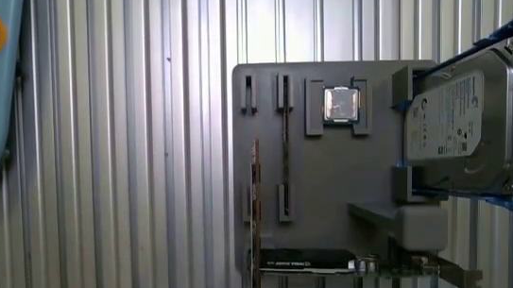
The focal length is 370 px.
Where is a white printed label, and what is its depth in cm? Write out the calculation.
Location: (443, 119)
Opposite edges: (444, 84), (444, 157)
Size in pixels = 157 - 84 = 73 px
True size ≈ 5.8 cm
Depth = focal length * true size / size in pixels = 370 * 5.8 / 73 = 29.4 cm
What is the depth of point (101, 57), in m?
0.388
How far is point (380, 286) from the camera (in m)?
0.392
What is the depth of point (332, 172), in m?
0.378
